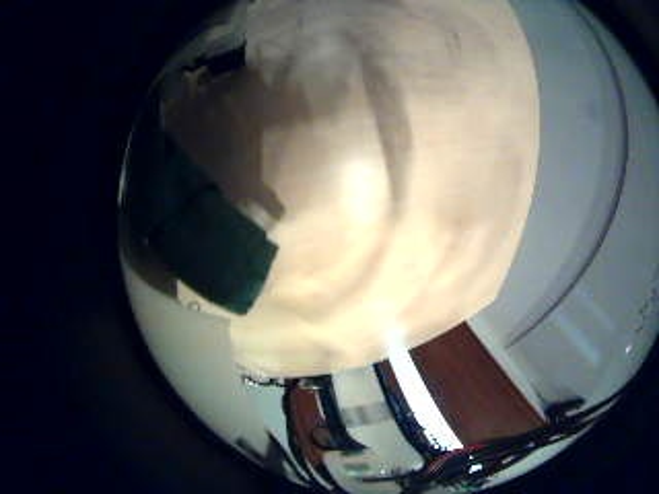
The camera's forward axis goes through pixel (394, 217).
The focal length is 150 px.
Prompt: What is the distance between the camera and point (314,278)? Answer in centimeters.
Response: The depth is 9.5 cm.

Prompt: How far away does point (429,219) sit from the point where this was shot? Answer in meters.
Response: It's 0.107 m away.

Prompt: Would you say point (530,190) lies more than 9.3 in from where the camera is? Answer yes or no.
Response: No.

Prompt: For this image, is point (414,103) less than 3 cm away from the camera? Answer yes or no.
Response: No.

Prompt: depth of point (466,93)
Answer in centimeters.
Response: Around 7.6 cm.

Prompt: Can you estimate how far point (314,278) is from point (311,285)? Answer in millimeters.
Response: 7 mm

